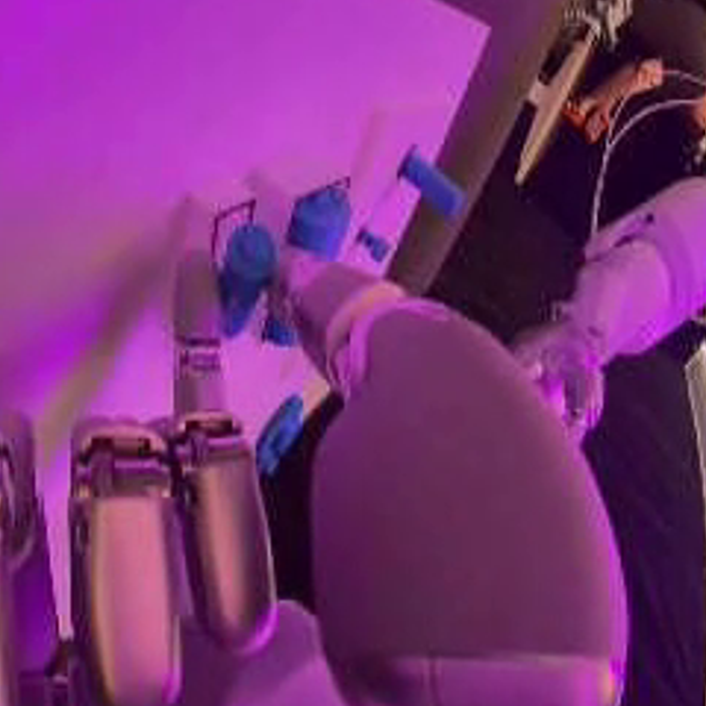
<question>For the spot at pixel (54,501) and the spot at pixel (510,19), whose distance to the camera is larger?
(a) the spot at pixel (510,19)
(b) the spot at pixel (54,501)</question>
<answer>a</answer>
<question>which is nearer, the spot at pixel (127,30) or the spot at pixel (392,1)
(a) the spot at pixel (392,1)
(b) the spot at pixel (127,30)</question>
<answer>b</answer>
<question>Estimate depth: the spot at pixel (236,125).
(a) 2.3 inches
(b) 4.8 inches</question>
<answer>b</answer>
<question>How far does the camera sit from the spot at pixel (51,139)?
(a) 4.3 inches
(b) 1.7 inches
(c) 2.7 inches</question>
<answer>c</answer>
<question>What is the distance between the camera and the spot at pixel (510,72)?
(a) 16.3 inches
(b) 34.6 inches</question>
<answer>a</answer>
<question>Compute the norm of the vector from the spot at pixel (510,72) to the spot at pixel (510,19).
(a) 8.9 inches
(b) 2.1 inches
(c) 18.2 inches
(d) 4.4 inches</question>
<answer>d</answer>
